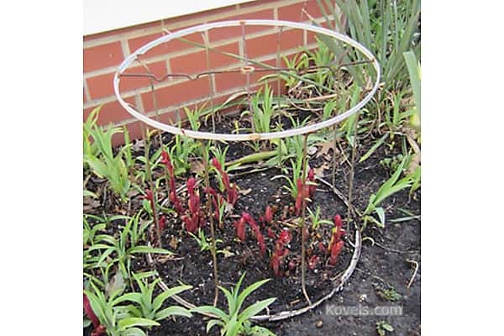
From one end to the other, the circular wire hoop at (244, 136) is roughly 0.4 m.
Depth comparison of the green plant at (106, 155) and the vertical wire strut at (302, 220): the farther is the green plant.
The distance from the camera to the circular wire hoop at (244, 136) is 1.5 m.
